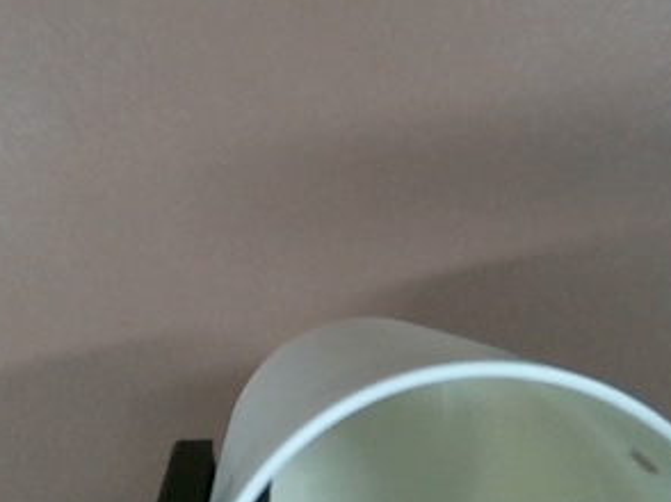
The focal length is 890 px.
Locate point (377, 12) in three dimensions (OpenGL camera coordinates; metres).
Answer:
(0.012, 0.069, -0.255)

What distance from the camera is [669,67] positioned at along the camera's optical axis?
26.8 cm

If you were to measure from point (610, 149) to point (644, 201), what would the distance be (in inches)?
0.76

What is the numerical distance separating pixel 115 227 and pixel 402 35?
100 mm

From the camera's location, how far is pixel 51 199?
0.816 feet

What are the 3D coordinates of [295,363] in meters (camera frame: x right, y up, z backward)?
(-0.008, -0.022, -0.174)

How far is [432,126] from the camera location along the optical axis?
0.261 metres

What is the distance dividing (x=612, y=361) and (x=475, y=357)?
0.169 m

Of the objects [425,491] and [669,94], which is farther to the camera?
[669,94]

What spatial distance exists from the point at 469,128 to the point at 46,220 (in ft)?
0.413

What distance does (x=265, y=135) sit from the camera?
0.835 ft

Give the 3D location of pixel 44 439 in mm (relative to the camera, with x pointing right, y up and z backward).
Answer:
(-85, -55, -257)

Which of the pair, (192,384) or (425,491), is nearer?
(425,491)

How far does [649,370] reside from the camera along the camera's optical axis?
279 millimetres

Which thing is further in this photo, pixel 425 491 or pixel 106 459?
pixel 106 459

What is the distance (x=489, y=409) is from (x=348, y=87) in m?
0.102

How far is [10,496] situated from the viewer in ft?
0.844

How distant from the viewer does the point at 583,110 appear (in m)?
0.266

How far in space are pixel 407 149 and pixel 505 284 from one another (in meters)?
0.050

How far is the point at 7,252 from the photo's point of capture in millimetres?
249

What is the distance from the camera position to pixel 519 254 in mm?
269
